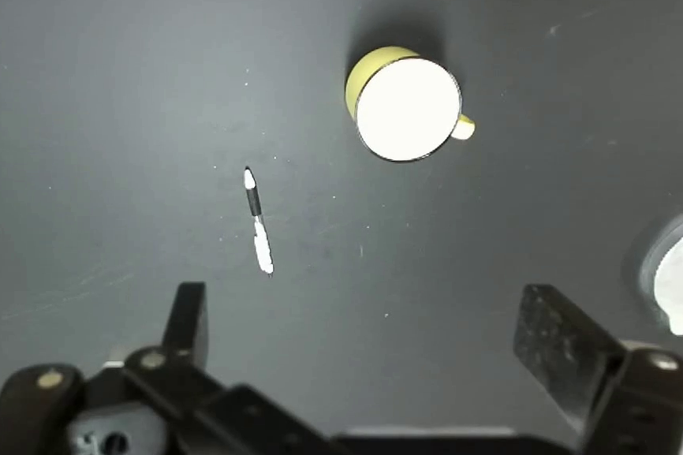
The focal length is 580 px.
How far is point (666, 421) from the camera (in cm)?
9.1
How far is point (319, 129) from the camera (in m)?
0.612
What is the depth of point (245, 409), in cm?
9.3
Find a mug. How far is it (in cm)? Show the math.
Pixel: (402, 91)
Endpoints: (382, 48), (427, 154)
Span in the image = √((427 - 382)² + (154 - 48)²) = 115 px
Actual span ≈ 10.8 cm
Distance = focal length × actual span / span in the image = 580 × 10.8 / 115 = 54.5 cm
